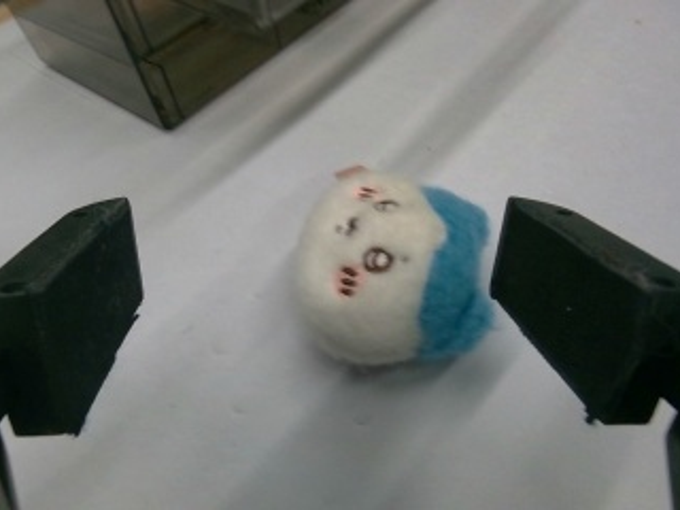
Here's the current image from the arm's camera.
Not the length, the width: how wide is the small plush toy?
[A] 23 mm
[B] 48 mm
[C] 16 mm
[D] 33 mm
B
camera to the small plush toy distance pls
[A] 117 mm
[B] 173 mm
A
